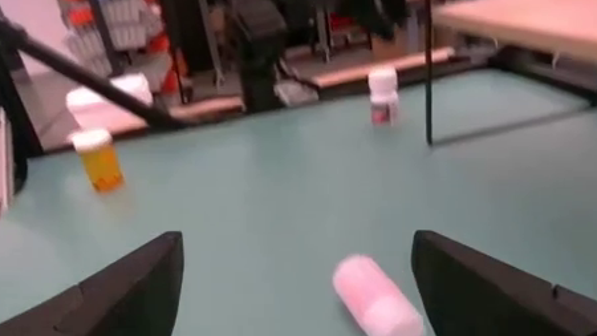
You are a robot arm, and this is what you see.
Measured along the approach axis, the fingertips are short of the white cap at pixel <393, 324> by 10 centimetres.
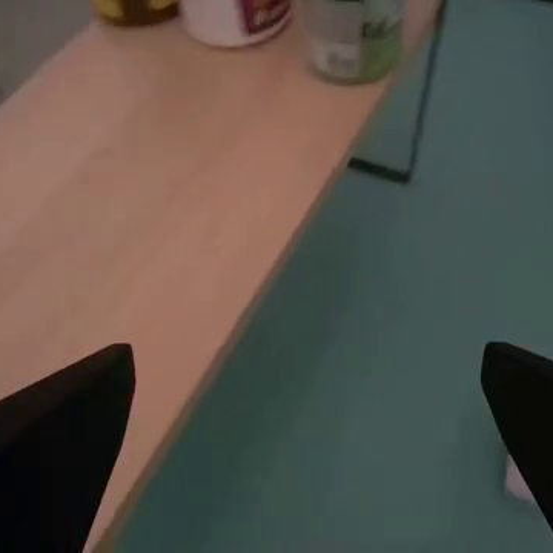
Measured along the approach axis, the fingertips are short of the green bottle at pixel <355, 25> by 15 centimetres.
